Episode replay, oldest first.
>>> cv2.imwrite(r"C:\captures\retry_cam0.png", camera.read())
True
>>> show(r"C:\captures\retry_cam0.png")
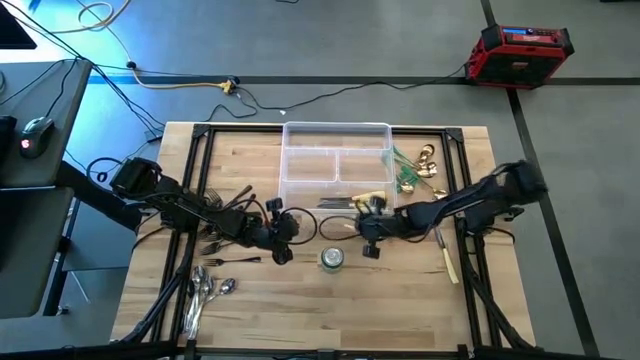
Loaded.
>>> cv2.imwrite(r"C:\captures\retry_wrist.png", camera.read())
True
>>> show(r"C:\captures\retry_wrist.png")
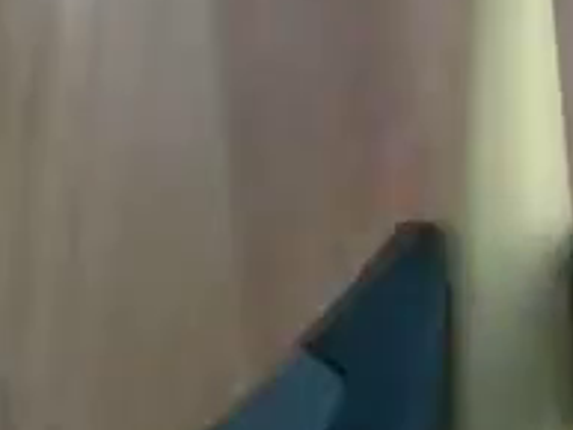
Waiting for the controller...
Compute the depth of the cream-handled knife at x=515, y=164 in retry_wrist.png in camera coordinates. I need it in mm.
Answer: 97 mm
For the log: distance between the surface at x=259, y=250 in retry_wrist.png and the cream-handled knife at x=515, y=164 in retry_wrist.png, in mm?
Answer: 59 mm
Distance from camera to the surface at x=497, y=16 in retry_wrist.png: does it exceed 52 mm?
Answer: yes
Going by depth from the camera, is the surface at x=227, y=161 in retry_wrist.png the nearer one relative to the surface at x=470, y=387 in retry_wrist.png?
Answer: no
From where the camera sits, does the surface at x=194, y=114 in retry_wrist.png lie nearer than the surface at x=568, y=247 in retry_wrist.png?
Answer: no
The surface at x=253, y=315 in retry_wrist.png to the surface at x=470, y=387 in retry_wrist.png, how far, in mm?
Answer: 60 mm
